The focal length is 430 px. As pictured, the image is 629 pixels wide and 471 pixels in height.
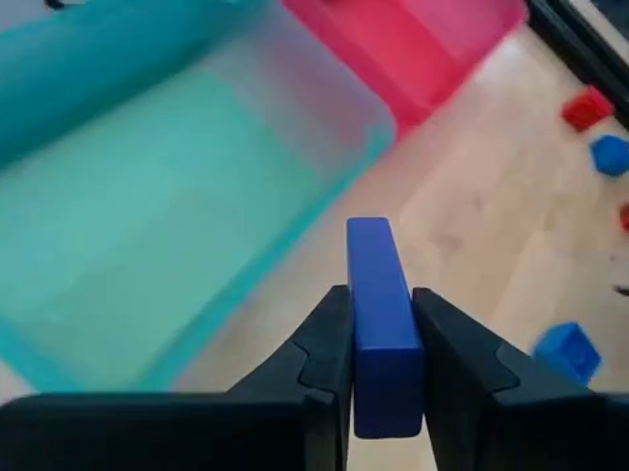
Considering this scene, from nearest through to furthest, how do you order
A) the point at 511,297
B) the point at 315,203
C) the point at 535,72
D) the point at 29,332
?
1. the point at 29,332
2. the point at 315,203
3. the point at 511,297
4. the point at 535,72

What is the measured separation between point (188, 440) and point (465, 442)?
0.048 metres

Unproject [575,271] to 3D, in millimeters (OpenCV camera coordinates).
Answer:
(213, 29, 331)

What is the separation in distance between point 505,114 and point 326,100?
0.592 feet

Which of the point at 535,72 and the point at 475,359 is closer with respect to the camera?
the point at 475,359

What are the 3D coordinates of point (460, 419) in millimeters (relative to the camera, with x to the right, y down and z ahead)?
(24, 30, 67)

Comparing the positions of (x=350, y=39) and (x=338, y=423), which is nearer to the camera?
(x=338, y=423)

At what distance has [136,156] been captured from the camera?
0.224 meters

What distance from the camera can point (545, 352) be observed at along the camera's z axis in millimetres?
269

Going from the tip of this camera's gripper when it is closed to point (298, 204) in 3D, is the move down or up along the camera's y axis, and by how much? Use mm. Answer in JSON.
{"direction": "up", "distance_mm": 38}

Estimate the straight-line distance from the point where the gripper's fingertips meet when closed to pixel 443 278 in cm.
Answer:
18.0

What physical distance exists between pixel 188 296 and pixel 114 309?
32mm

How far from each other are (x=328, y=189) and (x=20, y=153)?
0.156 meters

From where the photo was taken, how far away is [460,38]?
0.356 m

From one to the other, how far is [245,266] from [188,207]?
43 mm

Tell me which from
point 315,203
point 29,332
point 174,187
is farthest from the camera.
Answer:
point 315,203

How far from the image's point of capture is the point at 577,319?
0.311 m

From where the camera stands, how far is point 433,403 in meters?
0.080

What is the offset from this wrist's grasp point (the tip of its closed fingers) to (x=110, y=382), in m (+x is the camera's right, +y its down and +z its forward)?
(-0.103, 0.042, 0.075)

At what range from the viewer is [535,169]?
1.176 feet

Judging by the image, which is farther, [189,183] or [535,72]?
[535,72]

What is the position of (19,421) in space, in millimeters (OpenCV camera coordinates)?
(-24, 15, 36)

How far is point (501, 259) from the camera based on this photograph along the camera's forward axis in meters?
0.302

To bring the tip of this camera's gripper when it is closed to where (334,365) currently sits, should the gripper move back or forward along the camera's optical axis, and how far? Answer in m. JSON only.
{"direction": "back", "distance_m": 0.042}

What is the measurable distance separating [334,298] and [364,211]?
17.7 cm

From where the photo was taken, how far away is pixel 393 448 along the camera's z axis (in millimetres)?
220

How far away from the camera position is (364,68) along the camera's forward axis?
9.17 inches
